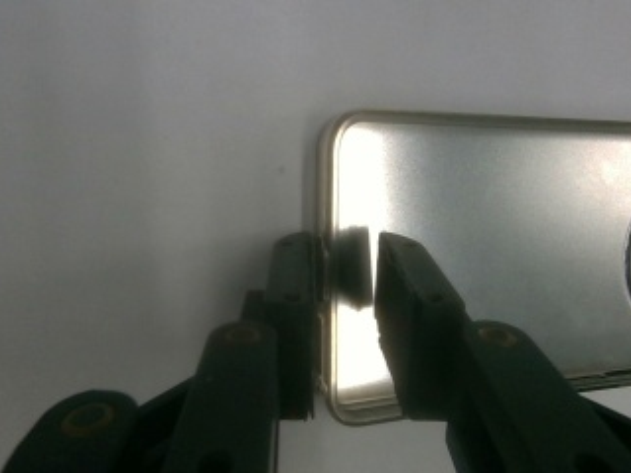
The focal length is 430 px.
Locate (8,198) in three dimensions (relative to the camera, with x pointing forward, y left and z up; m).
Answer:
(0.088, 0.064, 0.008)

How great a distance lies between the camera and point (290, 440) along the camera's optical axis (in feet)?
0.370

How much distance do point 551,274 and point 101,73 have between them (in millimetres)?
132

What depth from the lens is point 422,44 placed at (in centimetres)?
11.0

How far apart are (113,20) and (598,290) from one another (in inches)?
6.07

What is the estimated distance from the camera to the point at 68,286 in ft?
0.305

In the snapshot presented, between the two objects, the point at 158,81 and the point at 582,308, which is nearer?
the point at 158,81

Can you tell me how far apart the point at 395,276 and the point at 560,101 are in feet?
0.280

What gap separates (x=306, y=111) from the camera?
104mm

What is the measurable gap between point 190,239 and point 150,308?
0.018 m

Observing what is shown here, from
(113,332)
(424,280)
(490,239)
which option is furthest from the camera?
(490,239)

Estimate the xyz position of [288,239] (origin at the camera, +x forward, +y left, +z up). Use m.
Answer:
(0.102, 0.006, -0.001)

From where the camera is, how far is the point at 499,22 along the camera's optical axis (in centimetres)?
11.6

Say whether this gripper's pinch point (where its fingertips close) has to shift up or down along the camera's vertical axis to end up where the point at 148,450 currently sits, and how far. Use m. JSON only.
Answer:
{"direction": "down", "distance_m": 0.021}

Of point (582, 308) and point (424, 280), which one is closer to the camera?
point (424, 280)

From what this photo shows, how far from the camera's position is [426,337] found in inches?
2.70

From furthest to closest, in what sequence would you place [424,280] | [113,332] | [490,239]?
1. [490,239]
2. [113,332]
3. [424,280]

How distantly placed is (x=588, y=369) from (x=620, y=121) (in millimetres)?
79

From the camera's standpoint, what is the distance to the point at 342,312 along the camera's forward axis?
0.367ft

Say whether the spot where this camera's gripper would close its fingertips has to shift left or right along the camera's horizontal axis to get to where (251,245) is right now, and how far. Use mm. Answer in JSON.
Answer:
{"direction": "left", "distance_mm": 22}

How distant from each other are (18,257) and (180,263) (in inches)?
1.32

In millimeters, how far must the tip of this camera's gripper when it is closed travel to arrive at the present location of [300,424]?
44

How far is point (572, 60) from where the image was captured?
12.5 centimetres

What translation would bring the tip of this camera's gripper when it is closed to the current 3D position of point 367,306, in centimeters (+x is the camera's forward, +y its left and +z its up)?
(0.1, -0.8, -1.2)

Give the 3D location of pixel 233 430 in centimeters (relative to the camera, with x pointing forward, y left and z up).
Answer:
(4.7, 0.9, -2.1)

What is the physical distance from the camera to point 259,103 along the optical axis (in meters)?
0.100
